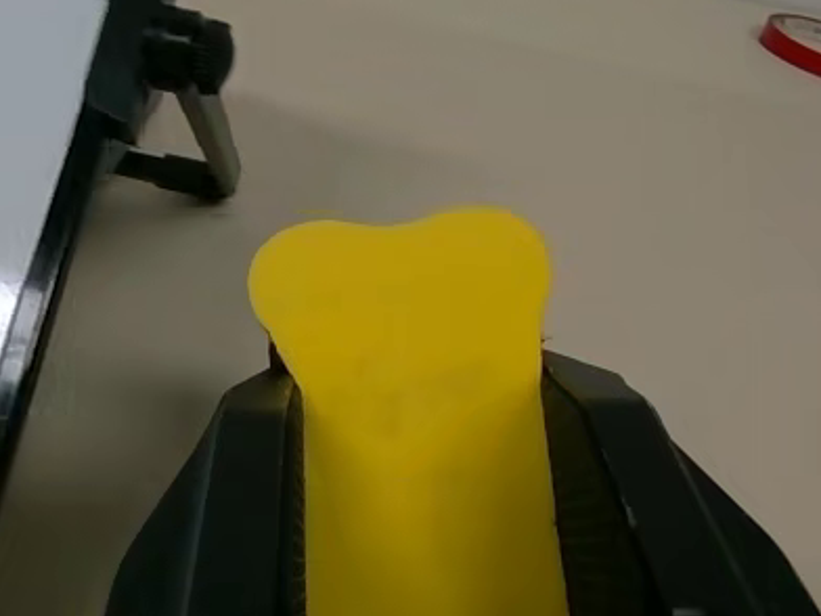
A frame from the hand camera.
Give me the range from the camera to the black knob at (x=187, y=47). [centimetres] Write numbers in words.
fifteen centimetres
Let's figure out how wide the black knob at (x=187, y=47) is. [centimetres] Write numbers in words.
two centimetres
